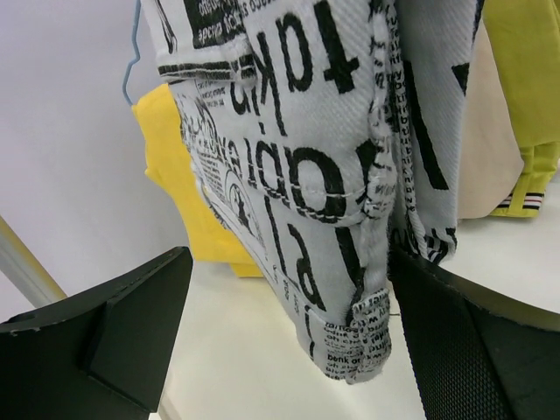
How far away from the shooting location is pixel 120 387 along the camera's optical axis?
0.091 metres

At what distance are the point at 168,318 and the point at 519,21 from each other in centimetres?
36.3

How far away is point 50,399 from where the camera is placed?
68mm

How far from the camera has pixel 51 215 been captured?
0.469 meters

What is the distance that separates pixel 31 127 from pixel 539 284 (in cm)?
59.9

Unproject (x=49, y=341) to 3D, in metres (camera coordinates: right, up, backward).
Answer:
(-0.045, -0.025, -0.065)

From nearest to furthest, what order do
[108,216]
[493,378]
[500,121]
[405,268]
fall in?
[493,378], [405,268], [500,121], [108,216]

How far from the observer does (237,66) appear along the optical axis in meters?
0.110

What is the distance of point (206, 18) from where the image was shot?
0.122 meters

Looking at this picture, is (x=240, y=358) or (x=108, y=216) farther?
(x=108, y=216)

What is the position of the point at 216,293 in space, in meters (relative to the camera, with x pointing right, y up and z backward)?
(-0.095, -0.116, -0.476)

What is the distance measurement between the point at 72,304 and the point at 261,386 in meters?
0.293

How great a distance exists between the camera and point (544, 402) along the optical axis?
6.1 centimetres

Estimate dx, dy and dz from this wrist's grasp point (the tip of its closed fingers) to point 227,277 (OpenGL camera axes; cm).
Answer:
(-8.4, -7.8, -34.6)

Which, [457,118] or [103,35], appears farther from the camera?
[103,35]

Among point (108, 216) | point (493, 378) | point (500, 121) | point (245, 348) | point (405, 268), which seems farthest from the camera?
point (108, 216)

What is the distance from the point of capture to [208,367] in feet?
1.236

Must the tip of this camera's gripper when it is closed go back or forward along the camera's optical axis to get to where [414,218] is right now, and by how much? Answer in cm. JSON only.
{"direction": "back", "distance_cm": 3.6}

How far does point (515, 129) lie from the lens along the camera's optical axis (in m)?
0.351

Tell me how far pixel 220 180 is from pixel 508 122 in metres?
0.320

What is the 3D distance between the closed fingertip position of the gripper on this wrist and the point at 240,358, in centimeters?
26.9

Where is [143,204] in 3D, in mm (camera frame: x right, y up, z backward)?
(-218, 10, -529)

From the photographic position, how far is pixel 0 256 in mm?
262

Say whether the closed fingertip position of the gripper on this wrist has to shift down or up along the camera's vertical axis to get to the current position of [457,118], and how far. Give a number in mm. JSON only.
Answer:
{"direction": "up", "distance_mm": 44}

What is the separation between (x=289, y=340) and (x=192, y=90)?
0.953ft

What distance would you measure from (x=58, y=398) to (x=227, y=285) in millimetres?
418

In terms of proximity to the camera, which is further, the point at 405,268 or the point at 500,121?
the point at 500,121
